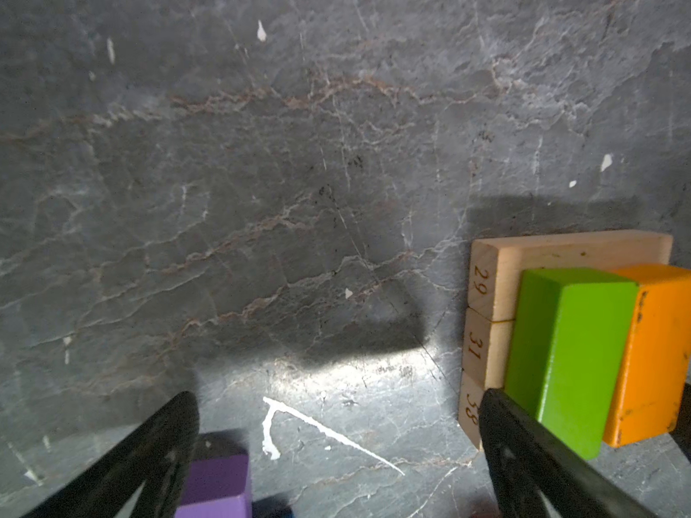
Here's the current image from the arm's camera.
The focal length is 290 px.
Which one is deeper in the image, the surface at (620, 139) or the surface at (45, 196)? Answer in JSON.
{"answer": "surface at (620, 139)"}
how far is the surface at (620, 139) from the surface at (45, 196) in real life
Measure in centimeters. Roughly is fine. Answer in JSON.
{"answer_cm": 20}
Work out how far the surface at (279, 64) is from the surface at (496, 284). Measure in centimeters. Roughly is fine. Answer in JSON.
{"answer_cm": 9}
Depth estimate for the surface at (191, 384), please. Measure in centimeters. Roughly is fine. Answer in JSON.
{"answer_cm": 10}
